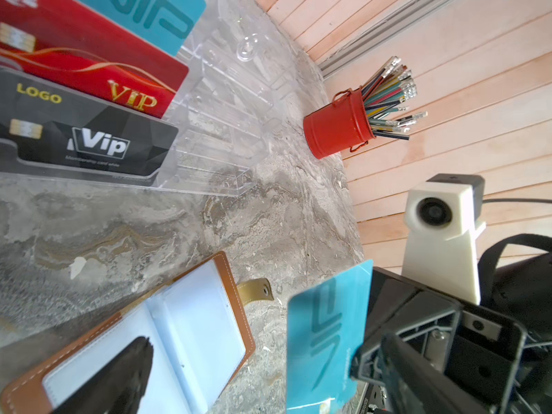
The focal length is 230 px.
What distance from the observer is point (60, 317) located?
0.412 feet

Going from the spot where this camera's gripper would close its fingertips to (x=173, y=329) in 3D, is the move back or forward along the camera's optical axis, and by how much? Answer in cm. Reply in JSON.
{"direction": "forward", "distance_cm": 7.3}

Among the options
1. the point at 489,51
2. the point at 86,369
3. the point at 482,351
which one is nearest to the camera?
the point at 86,369

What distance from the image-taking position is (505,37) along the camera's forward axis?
540 millimetres

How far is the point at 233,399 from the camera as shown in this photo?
0.684 ft

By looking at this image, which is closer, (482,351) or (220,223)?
(482,351)

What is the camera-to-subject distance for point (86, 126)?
127mm

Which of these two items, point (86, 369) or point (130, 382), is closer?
point (130, 382)

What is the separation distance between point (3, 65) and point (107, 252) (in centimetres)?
10.4

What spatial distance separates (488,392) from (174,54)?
28.5 centimetres

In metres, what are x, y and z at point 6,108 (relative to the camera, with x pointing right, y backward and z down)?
(-0.125, -0.102, -0.043)

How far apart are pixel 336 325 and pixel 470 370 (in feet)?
0.379

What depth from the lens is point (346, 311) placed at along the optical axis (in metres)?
0.112

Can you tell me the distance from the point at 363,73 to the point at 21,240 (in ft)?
2.573

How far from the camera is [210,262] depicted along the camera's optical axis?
0.208m

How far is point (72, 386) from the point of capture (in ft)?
0.391

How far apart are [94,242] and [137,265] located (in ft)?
0.105

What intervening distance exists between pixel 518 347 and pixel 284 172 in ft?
0.979

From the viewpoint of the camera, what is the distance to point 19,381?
10.6 centimetres

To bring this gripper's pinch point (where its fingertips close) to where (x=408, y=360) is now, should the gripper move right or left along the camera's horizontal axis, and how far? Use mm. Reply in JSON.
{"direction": "right", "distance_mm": 49}

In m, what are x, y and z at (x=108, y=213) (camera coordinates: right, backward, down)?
(-0.119, -0.158, 0.004)

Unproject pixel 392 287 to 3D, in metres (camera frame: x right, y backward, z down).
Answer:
(0.085, -0.174, 0.056)

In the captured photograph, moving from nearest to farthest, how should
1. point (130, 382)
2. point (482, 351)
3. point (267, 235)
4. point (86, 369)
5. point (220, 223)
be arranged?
point (130, 382) → point (86, 369) → point (482, 351) → point (220, 223) → point (267, 235)

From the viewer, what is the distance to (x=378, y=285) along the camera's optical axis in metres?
0.188

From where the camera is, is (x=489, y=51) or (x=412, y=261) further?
(x=489, y=51)

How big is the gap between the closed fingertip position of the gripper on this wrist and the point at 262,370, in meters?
0.190

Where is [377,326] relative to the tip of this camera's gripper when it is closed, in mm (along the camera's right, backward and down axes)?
(67, -50, 14)
